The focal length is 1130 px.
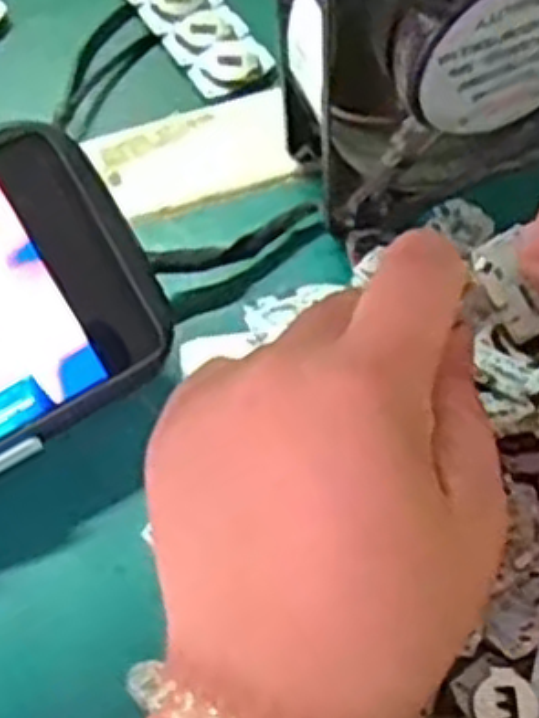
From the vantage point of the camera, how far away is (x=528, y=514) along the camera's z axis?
1.005ft

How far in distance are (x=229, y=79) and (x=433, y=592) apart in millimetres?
255

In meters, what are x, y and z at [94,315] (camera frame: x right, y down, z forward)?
(-0.052, -0.012, 0.345)

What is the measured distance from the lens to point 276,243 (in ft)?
1.284

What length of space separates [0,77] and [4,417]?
17.0 centimetres

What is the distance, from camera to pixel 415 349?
250 millimetres

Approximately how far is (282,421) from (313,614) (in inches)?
1.66

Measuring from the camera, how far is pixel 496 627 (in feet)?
0.966

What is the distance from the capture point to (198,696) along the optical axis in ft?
0.787

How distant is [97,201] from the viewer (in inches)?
13.71

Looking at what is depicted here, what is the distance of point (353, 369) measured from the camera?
242 mm

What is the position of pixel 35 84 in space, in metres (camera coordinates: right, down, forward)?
(-0.087, -0.100, 0.446)

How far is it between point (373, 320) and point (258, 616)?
69 millimetres

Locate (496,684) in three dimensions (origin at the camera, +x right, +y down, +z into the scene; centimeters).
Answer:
(6.0, 8.6, 29.0)

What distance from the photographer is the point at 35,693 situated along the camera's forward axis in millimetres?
324

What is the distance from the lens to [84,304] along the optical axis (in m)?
0.345
